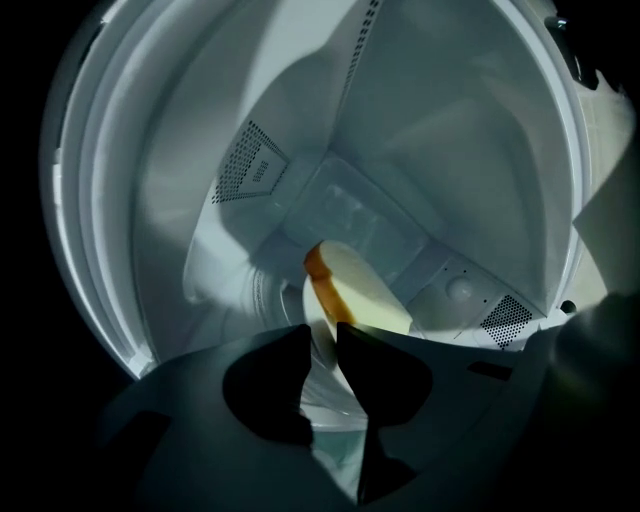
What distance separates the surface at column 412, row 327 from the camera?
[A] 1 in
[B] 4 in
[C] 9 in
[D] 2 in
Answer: [C] 9 in
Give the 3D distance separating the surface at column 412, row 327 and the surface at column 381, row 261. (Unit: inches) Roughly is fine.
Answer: 6 in
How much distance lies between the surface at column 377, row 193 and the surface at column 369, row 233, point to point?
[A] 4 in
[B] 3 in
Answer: [B] 3 in
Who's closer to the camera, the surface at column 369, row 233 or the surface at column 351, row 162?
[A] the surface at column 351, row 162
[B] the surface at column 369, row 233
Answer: [A] the surface at column 351, row 162
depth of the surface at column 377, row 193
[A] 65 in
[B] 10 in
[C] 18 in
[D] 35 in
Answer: [B] 10 in
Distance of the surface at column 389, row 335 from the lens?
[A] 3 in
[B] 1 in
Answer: [A] 3 in
